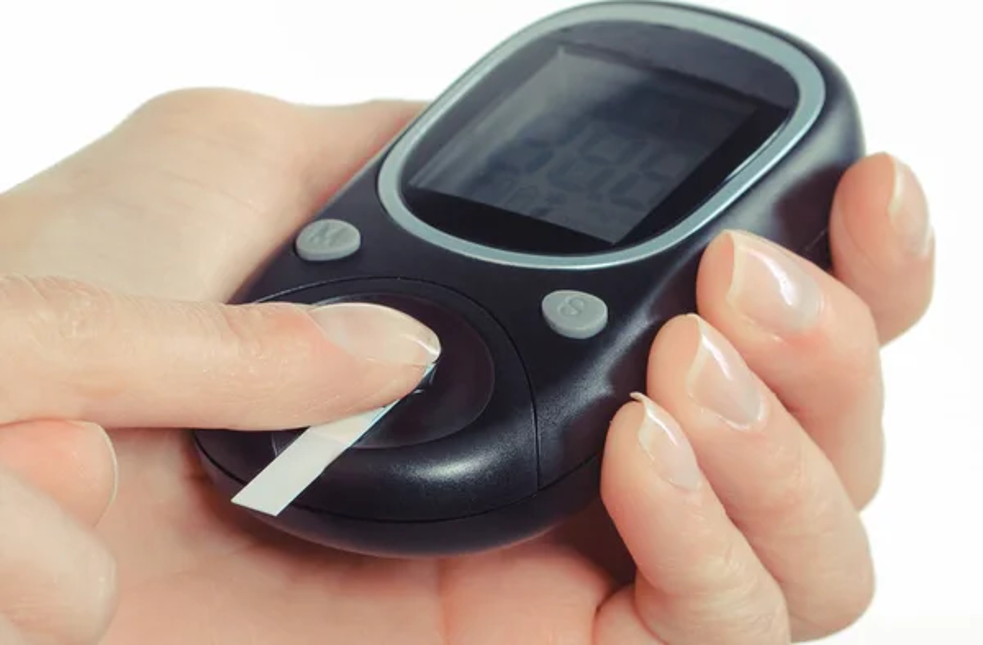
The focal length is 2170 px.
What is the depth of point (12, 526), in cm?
18.7
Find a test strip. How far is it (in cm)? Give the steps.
Pixel: (308, 460)
Edges: (243, 506), (434, 365)
Apparent size = sqrt((434 - 243)**2 + (506 - 365)**2) = 237 px
Actual size ~ 2.4 cm
Distance from the camera = focal length * actual size / apparent size = 2170 * 2.4 / 237 = 22.0 cm
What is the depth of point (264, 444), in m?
0.220
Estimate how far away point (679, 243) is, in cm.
24.0
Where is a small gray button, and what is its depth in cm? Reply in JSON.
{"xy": [328, 241], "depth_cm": 24.2}
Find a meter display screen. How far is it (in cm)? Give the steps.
Pixel: (585, 144)
Edges: (412, 177), (756, 112)
Apparent size = sqrt((756 - 412)**2 + (177 - 112)**2) = 350 px
Actual size ~ 4.2 cm
Distance from the camera = focal length * actual size / apparent size = 2170 * 4.2 / 350 = 26.0 cm
